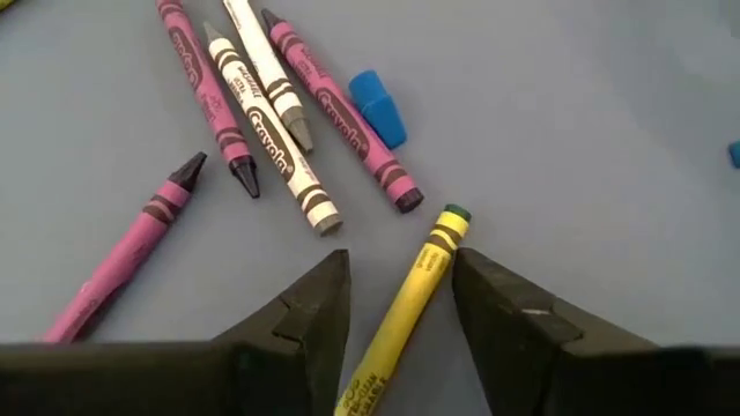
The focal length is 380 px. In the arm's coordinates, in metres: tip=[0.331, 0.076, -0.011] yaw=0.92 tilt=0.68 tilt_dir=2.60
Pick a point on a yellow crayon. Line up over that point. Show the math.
Yellow crayon: pixel (407, 303)
Spot straight below the gripper: (405, 270)
Gap right in the picture ≈ 0.001 m
Gap up in the picture ≈ -0.009 m
Picture right, in the arm's axes = (cos(yaw), sin(yaw)) = (cos(0.92), sin(0.92)) = (0.606, 0.796)
Picture up, in the arm's axes = (-sin(yaw), cos(yaw)) = (-0.796, 0.606)
Move = gap right × picture right + gap up × picture up = 0.001 × (0.606, 0.796) + (-0.009) × (-0.796, 0.606) = (0.008, -0.005) m
Goal = tip + move = (0.331, 0.076) + (0.008, -0.005) = (0.339, 0.071) m
Distance to move = √(0.008² + (-0.005)²) = 0.009 m
Lined up before moving (within 0.02 m)? 0.009 < 0.02, so yes
